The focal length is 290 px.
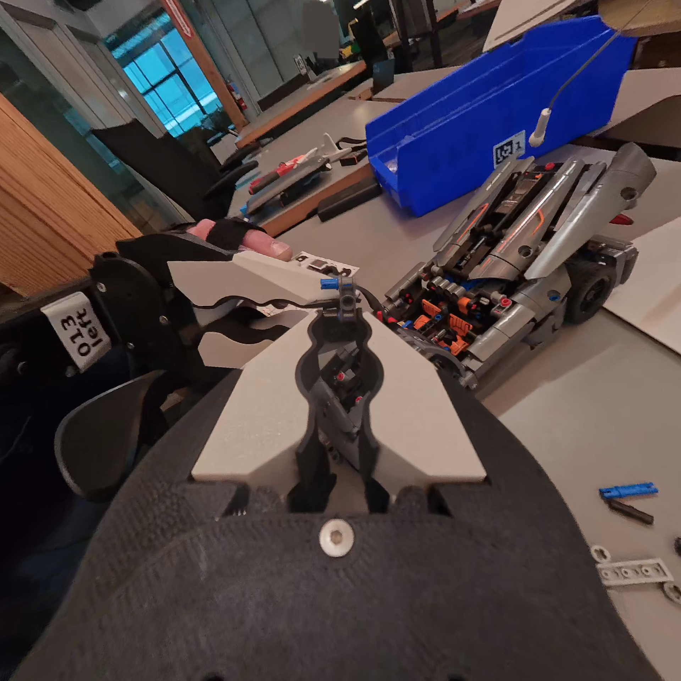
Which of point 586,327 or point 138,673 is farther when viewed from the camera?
point 586,327

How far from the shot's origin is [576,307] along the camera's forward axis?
0.20m

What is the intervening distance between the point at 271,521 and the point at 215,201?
53.48 inches

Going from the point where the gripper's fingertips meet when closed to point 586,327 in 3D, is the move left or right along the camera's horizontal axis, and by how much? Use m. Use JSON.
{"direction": "right", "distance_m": 0.188}

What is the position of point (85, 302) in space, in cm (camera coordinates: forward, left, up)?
(16.9, 15.1, 2.3)

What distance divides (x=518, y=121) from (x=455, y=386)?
430mm

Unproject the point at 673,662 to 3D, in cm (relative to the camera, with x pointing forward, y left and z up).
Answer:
(11.8, -13.7, -13.3)

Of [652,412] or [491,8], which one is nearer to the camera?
[652,412]

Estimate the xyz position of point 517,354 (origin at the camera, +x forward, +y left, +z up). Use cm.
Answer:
(20.8, -12.9, -1.0)

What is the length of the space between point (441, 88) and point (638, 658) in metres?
0.65

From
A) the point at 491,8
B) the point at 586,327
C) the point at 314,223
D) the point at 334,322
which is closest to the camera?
the point at 334,322

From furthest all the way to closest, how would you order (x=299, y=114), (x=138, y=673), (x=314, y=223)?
1. (x=299, y=114)
2. (x=314, y=223)
3. (x=138, y=673)

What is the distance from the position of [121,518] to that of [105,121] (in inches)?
200.23

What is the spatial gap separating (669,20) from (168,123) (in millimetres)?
6806

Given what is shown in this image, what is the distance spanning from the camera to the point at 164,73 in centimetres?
465.2

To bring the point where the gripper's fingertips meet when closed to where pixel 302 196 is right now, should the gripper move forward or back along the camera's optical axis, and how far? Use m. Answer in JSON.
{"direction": "forward", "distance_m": 0.474}

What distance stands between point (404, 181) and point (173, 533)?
1.406ft

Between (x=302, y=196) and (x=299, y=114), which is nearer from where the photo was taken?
(x=302, y=196)

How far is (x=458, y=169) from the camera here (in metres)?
0.38

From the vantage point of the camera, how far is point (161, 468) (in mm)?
64

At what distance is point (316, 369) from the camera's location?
10.9cm

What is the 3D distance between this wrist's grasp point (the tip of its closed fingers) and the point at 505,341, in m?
0.12

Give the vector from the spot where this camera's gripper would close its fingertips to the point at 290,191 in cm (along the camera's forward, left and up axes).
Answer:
(47.4, 11.0, 31.1)

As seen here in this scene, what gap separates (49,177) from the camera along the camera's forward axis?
472mm

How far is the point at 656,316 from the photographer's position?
0.656 feet

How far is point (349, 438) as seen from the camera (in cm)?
21.3

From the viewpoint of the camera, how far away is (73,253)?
0.48 metres
